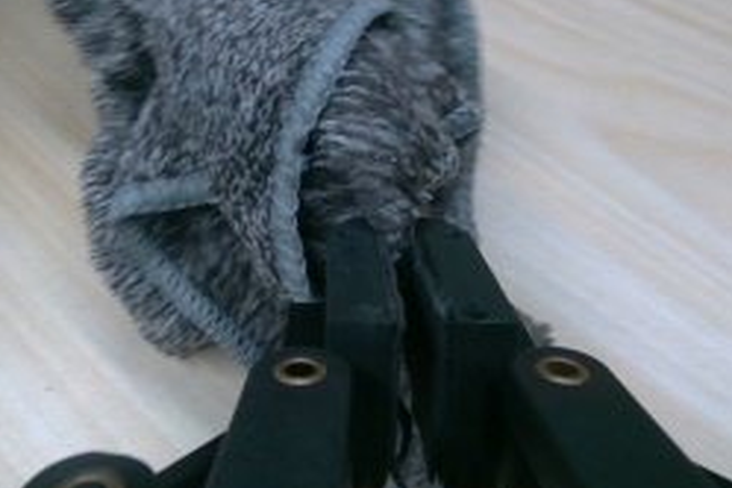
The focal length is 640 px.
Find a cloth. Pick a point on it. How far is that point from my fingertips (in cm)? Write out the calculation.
Where the fingertips would meet: at (387, 263), depth ≈ 11.2 cm
Cloth: at (260, 95), depth ≈ 9.5 cm
Forward = object depth - fingertip depth = 9.5 - 11.2 = -1.7 cm
Right of the fingertips ≈ -2.0 cm
Down from the fingertips ≈ -2.6 cm
Distance = sqrt(forward^2 + right^2 + down^2) = sqrt((-1.7)^2 + (-2.0)^2 + (-2.6)^2) = 3.7 cm
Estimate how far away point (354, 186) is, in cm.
9.2
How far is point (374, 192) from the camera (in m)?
0.093
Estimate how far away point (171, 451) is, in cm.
14.6
